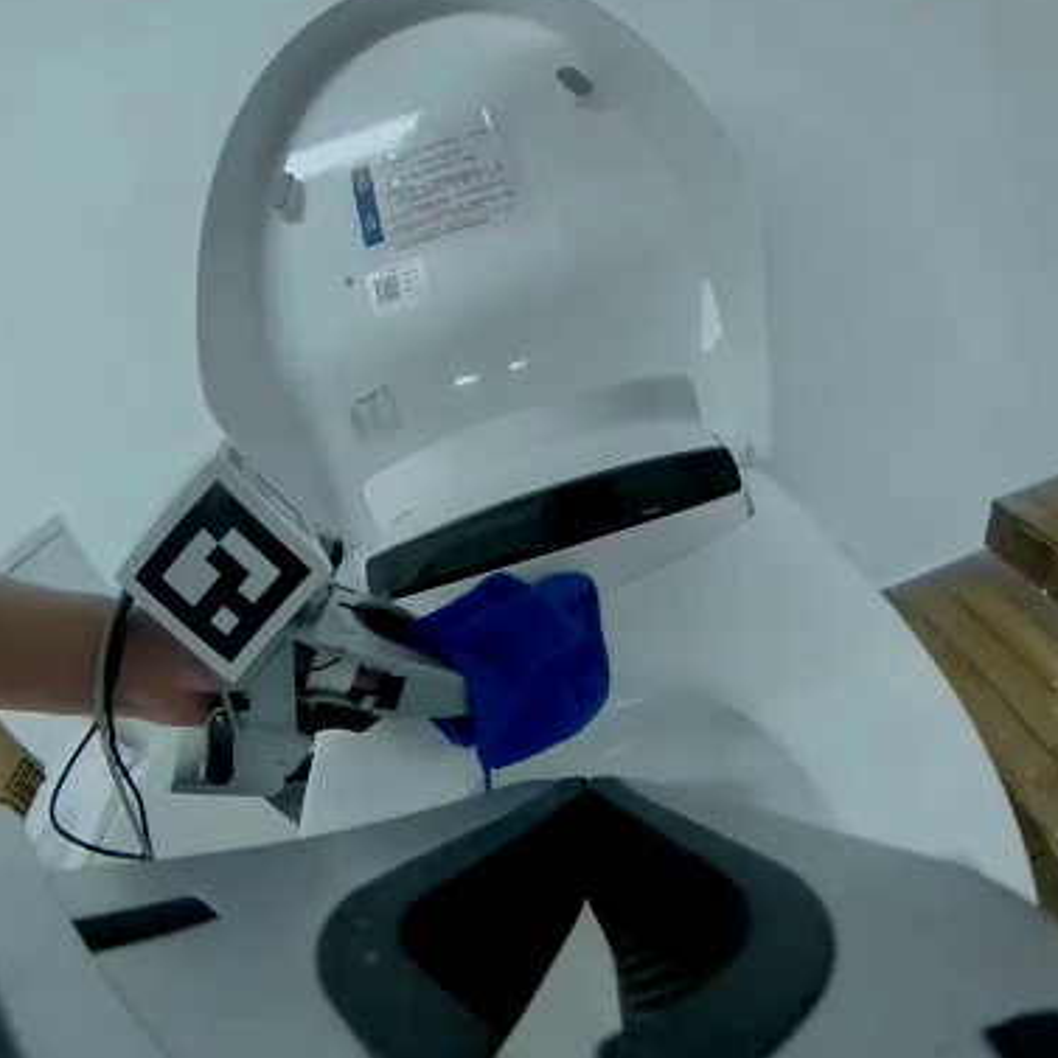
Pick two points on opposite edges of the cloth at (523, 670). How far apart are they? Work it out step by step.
True size ≈ 11.0 cm
Endpoints: (479, 585), (560, 742)
Apparent size = √((560 - 479)² + (742 - 585)²) = 177 px
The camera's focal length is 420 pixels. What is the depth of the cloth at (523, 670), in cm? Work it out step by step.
Distance from the camera = focal length × true size / apparent size = 420 × 11.0 / 177 = 26.1 cm
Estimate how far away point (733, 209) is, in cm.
23.7
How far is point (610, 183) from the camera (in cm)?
27.6
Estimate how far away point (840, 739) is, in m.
0.187
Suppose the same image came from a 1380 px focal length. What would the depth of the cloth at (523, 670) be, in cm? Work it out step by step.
Distance from the camera = focal length × true size / apparent size = 1380 × 11.0 / 177 = 85.8 cm
